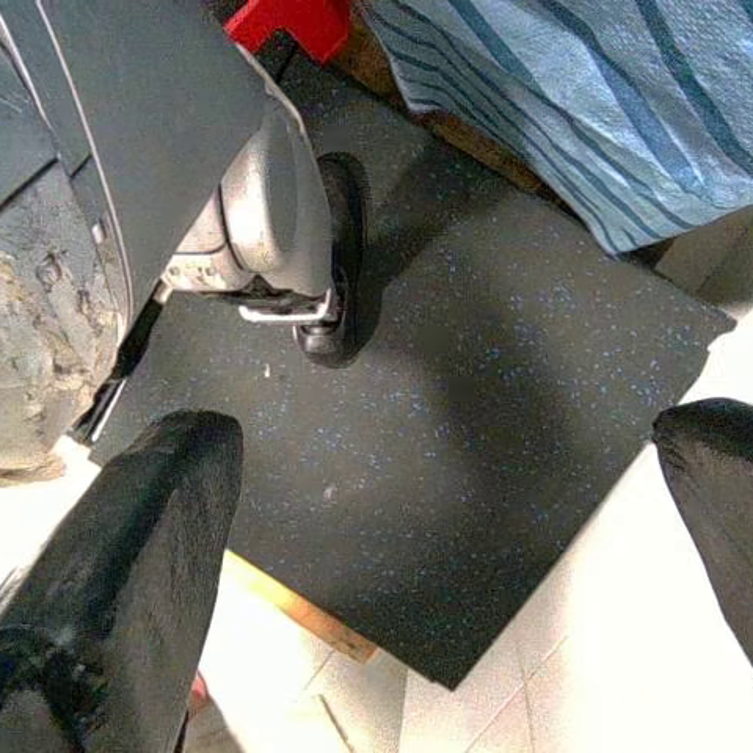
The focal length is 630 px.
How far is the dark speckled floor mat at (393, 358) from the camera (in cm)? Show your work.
Physical span ≈ 47.4 cm
Opposite edges: (260, 570), (504, 182)
Apparent span = √((504 − 260)² + (570 − 182)²) = 458 px
Distance from the camera = focal length × physical span / apparent span = 630 × 47.4 / 458 = 65.2 cm
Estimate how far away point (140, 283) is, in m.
0.144
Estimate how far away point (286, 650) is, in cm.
89.2
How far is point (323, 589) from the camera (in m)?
0.683
